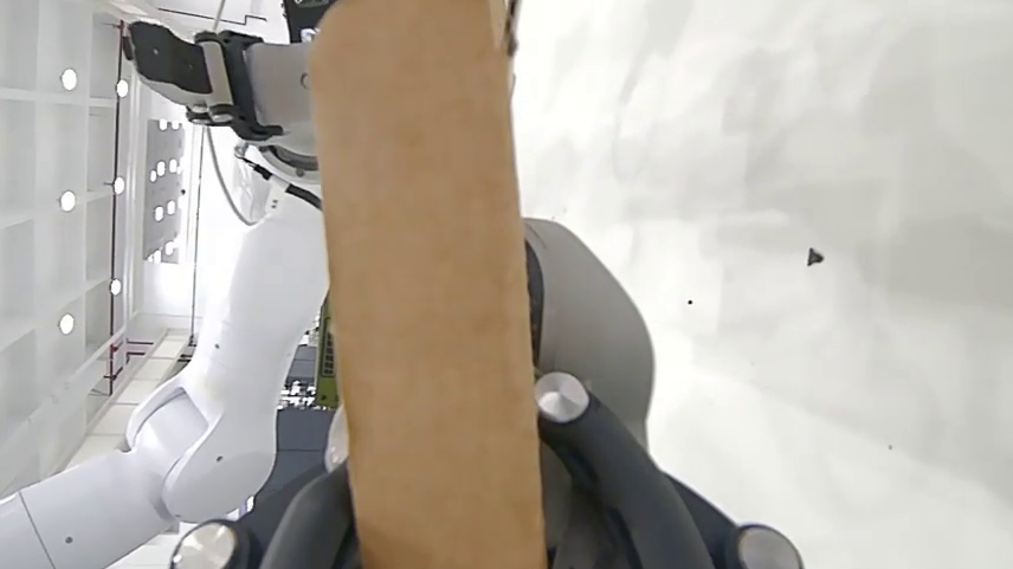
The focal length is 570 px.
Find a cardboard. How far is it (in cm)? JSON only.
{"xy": [411, 64], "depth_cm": 7.2}
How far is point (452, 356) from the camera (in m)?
0.074
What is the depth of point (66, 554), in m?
0.417
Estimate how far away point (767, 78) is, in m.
0.262
